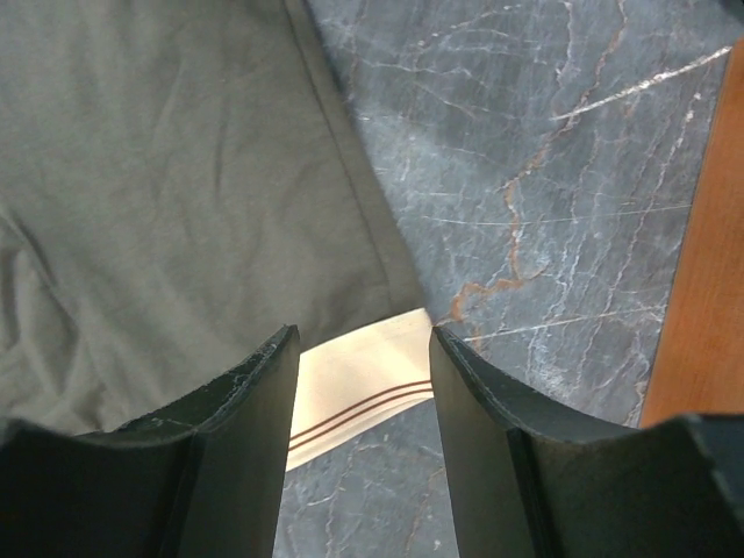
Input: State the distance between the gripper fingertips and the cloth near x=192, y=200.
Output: Around 8.7cm to the cloth near x=192, y=200.
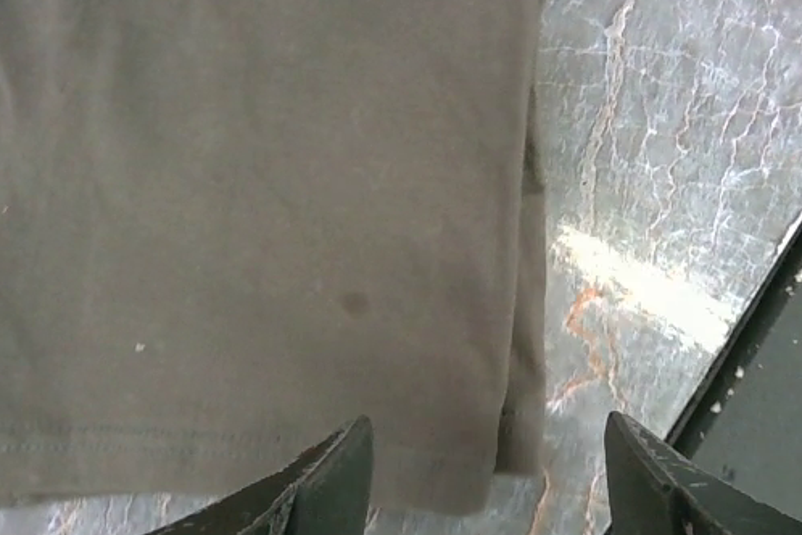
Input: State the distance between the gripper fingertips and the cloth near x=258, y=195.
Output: Around 9.5cm to the cloth near x=258, y=195.
